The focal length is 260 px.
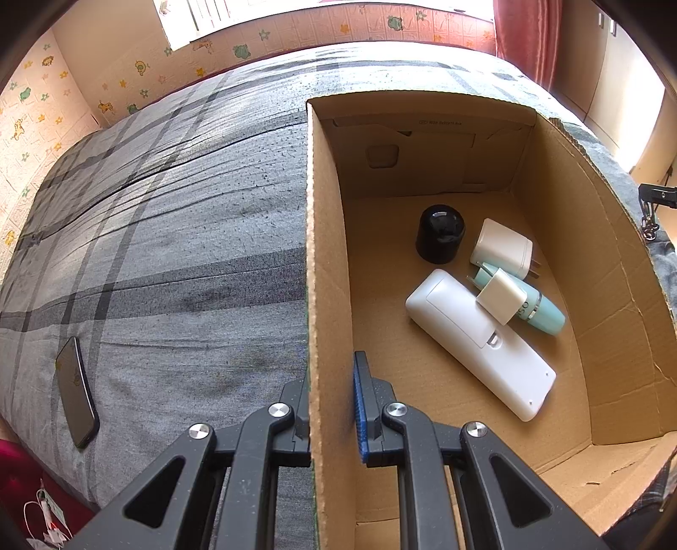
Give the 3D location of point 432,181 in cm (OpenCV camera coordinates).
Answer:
(9.8, -11.2, 23.2)

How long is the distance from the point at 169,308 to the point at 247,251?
101mm

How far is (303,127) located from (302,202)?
0.17 metres

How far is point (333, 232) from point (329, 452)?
97 millimetres

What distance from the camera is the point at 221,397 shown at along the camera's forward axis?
17.9cm

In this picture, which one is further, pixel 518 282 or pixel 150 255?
pixel 150 255

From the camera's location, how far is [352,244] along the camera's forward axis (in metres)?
0.23

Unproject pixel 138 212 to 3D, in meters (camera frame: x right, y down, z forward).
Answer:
(-0.314, -0.129, 0.316)

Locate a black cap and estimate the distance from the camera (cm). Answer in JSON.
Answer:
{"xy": [440, 233], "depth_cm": 18.3}

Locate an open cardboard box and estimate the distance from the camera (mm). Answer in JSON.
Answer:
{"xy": [326, 262], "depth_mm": 103}

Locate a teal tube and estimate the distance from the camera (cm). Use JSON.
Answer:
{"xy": [542, 311], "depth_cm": 15.1}

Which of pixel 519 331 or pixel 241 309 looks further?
pixel 241 309

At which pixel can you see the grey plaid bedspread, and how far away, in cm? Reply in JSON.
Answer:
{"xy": [169, 254], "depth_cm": 26.0}

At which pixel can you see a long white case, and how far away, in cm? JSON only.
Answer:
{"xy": [478, 343], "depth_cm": 15.4}

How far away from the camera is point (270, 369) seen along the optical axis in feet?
0.61

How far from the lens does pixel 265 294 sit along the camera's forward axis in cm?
21.7

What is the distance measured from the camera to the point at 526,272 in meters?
0.17

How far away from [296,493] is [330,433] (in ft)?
0.40

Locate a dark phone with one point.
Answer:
(76,391)

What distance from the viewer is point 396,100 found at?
6.27 inches

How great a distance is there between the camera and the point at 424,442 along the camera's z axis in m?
0.06

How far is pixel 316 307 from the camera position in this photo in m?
0.09

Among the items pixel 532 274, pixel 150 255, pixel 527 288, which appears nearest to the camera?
pixel 527 288
